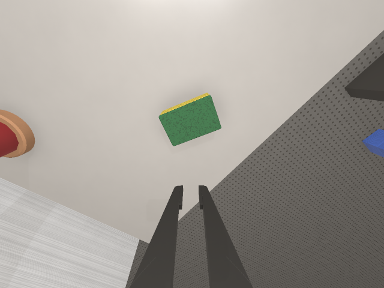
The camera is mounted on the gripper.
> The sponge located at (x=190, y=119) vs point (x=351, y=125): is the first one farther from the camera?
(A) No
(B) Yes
(A) No
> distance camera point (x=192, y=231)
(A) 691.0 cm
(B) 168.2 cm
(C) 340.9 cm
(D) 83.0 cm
(B) 168.2 cm
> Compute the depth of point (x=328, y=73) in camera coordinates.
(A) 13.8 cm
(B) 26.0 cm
(B) 26.0 cm
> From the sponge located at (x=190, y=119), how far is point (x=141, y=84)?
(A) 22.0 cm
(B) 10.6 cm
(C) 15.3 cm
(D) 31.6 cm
(B) 10.6 cm
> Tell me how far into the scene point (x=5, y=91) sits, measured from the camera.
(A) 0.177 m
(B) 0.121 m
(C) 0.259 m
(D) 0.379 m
(C) 0.259 m
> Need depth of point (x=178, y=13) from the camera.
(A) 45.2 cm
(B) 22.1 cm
(B) 22.1 cm
